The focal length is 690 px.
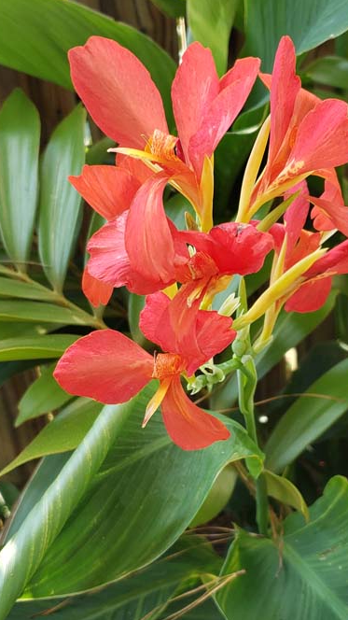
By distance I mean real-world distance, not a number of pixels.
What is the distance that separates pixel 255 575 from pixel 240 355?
0.21 m

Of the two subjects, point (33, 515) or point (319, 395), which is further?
point (319, 395)

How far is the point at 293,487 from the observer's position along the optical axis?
541mm

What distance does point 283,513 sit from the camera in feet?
2.51

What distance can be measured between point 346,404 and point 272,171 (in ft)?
0.95

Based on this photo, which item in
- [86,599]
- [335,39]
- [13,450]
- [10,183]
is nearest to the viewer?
[86,599]

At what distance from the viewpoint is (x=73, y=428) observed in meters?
0.55

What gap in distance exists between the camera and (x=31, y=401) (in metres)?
0.63

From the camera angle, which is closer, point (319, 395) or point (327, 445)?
point (319, 395)

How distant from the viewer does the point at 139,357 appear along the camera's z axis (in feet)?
1.11

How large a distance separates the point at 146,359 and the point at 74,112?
44 cm

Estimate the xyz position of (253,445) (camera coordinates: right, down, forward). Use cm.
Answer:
(5, 9, 44)

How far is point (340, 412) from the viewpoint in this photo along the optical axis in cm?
59

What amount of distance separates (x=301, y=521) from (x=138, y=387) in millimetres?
279

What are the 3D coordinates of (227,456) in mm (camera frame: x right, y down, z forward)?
(34, 92, 429)

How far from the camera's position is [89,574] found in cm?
45

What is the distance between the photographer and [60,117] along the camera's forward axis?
1022 millimetres

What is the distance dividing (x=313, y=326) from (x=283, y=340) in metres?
0.03

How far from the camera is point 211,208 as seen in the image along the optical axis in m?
0.39

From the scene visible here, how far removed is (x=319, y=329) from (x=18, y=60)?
0.66 meters

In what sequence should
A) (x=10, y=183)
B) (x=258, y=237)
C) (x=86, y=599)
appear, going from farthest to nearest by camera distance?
(x=10, y=183) > (x=86, y=599) > (x=258, y=237)

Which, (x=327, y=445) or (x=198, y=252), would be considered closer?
(x=198, y=252)

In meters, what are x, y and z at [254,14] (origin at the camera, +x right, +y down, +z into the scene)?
(0.07, -0.27, 0.63)
